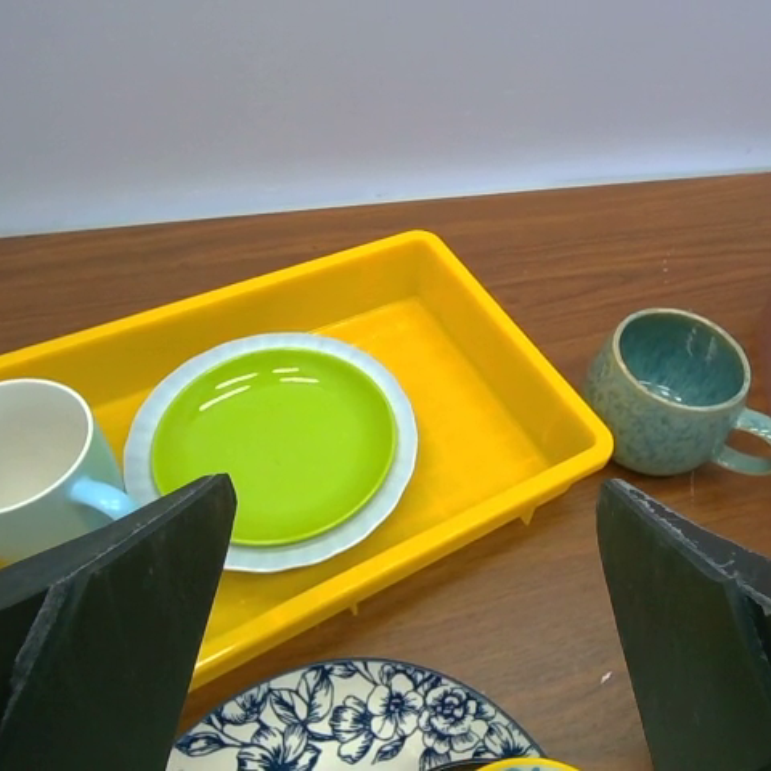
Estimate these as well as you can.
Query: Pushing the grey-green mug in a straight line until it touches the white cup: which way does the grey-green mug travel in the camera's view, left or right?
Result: left
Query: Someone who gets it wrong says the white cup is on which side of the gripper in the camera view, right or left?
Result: right
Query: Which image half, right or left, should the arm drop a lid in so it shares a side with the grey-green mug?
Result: right
